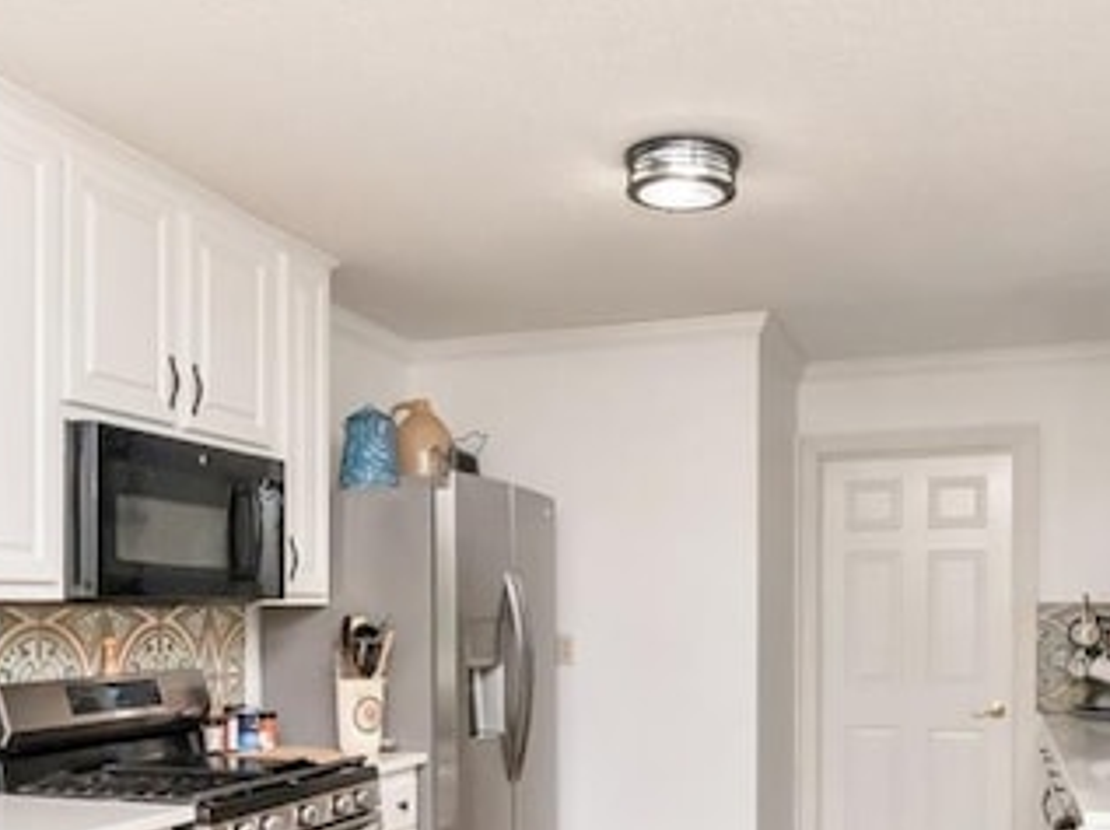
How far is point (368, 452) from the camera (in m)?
3.777
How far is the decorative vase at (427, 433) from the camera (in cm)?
389.1
